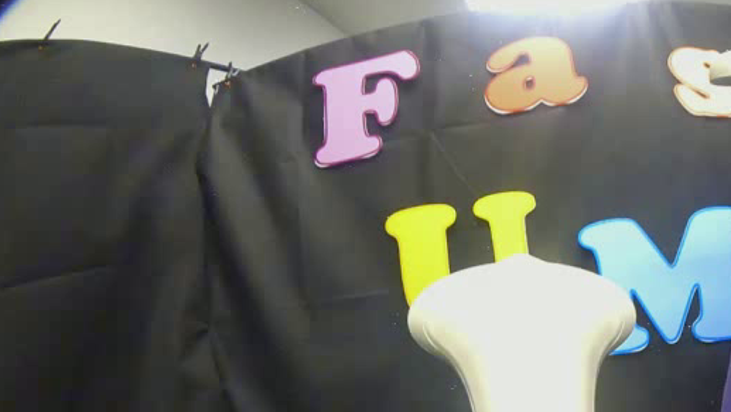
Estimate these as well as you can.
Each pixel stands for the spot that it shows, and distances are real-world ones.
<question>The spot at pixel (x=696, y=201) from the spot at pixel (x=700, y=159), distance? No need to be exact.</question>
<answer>116 millimeters</answer>
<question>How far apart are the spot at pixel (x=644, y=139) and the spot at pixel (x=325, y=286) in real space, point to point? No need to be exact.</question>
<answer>767 millimeters</answer>
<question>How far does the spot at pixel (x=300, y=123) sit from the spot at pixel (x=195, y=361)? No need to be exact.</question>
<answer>636 millimeters</answer>
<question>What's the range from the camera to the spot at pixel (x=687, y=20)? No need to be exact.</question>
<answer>928 millimeters</answer>
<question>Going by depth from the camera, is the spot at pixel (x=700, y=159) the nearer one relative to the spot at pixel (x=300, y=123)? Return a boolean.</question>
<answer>true</answer>
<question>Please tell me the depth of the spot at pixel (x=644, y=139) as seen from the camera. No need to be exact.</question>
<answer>869 millimeters</answer>
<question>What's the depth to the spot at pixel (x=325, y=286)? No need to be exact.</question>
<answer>981 millimeters</answer>
